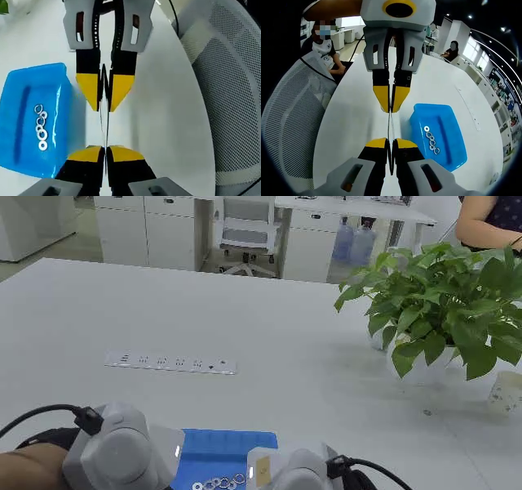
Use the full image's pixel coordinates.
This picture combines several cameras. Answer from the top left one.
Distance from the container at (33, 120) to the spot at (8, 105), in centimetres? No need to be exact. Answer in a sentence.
A straight line from the spot at (8, 105) to the container at (33, 120) would be 5 centimetres long.

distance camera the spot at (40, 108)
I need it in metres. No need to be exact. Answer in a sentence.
The spot at (40, 108) has a depth from the camera of 0.21 metres.

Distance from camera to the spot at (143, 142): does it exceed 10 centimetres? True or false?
true

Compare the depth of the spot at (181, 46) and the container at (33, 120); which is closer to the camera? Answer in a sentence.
Between the spot at (181, 46) and the container at (33, 120), the one closer to the camera is the container at (33, 120).

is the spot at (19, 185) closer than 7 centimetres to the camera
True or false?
false

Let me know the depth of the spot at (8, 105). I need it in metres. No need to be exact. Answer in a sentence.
The spot at (8, 105) lies at roughly 0.17 metres from the camera.

